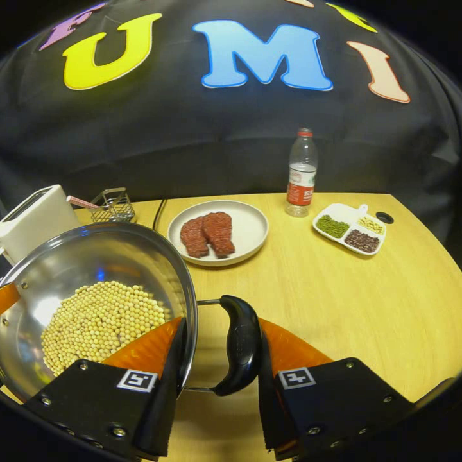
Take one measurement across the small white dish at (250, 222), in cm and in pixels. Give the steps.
Real size ~ 20.0 cm
Edge pixels: (167, 233), (267, 233)
Size in the image = 267 - 167 = 100 px
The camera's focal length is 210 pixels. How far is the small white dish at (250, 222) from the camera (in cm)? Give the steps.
Depth = focal length * real size / size in the image = 210 * 20.0 / 100 = 42.0 cm
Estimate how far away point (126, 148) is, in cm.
48.0
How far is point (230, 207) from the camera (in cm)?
47.9
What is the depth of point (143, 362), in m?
0.077
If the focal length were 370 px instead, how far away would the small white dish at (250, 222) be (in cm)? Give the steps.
Depth = focal length * real size / size in the image = 370 * 20.0 / 100 = 74.0 cm
